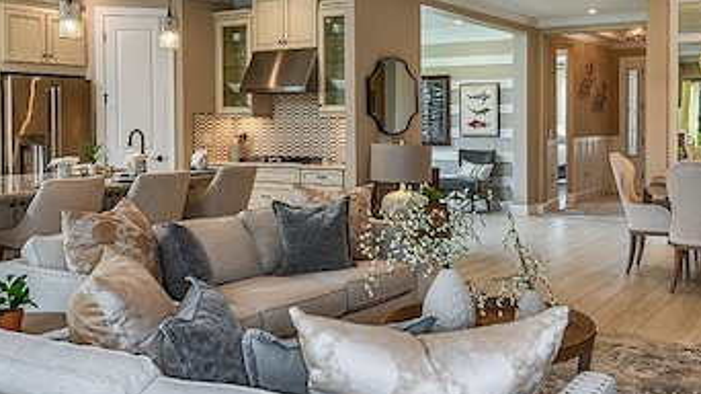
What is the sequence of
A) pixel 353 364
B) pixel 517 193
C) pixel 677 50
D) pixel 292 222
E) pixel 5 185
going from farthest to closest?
1. pixel 517 193
2. pixel 677 50
3. pixel 5 185
4. pixel 292 222
5. pixel 353 364

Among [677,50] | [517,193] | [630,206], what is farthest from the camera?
[517,193]

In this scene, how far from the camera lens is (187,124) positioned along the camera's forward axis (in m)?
7.92

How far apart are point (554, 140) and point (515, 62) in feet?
4.60

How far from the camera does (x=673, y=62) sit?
314 inches

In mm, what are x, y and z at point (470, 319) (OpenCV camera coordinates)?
(421, 424, 2806)

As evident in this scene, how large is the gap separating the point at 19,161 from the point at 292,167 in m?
2.49

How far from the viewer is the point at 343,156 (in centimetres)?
743

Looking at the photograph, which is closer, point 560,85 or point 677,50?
point 677,50

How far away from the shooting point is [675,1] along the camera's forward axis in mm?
7924

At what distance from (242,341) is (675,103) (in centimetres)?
726

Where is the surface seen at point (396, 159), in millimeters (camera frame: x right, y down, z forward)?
(396, -330, 6762)

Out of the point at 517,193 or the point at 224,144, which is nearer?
the point at 224,144

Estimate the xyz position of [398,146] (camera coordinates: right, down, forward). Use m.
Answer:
(0.42, -0.44, 6.80)

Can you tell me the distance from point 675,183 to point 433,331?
430 centimetres

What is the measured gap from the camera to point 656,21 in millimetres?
8017

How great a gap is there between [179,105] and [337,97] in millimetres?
1705

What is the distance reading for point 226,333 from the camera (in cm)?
189

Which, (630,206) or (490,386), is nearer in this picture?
(490,386)

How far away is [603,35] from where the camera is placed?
12744mm

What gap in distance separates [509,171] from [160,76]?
5.28 meters

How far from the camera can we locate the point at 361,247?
4.53 meters

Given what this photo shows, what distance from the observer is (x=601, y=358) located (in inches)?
172
